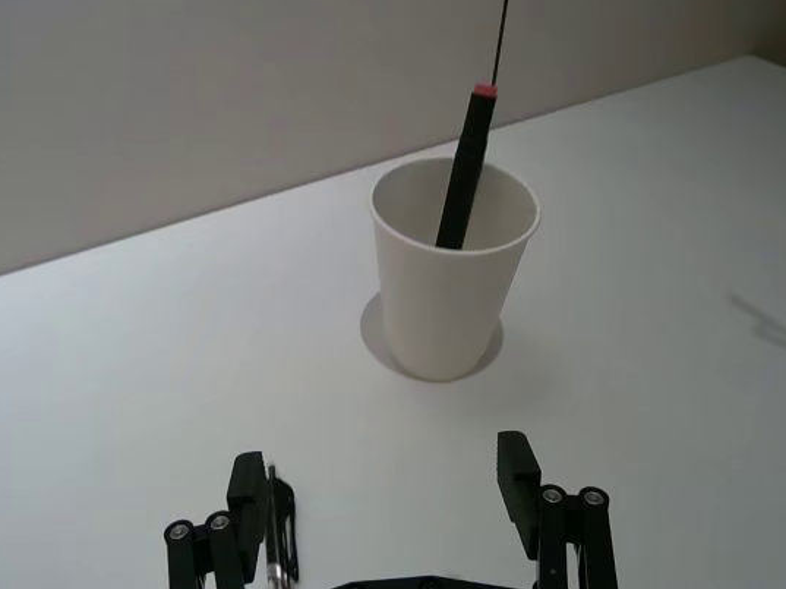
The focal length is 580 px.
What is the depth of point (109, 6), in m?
0.346
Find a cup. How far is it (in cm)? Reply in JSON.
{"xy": [442, 296], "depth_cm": 28.1}
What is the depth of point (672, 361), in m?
0.350
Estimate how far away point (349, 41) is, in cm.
43.7
